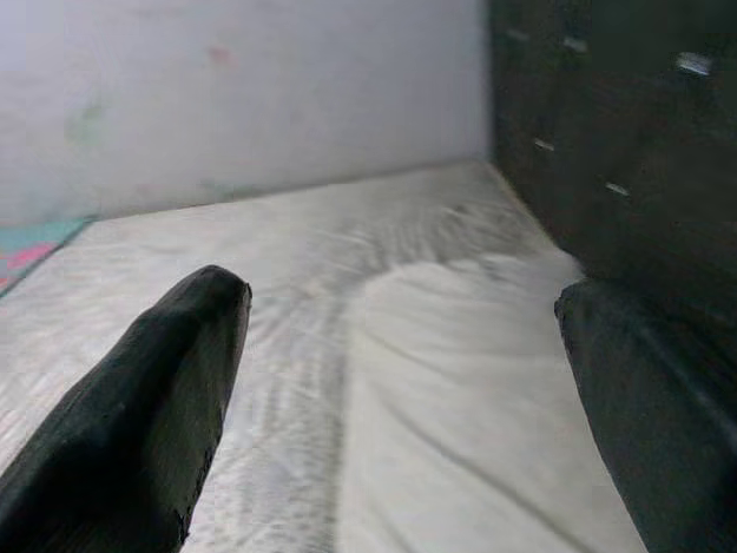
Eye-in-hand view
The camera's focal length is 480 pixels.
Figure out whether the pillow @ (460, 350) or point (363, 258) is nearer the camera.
It looks like the pillow @ (460, 350) is nearer.
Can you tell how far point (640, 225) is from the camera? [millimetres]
I'd say 617 millimetres.
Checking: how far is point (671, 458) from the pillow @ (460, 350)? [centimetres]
The distance is about 41.1 centimetres.
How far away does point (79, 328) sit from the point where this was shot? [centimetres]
About 93.8 centimetres.
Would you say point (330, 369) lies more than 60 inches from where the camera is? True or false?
False
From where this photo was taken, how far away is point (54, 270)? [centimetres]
Looks like 120.2 centimetres.
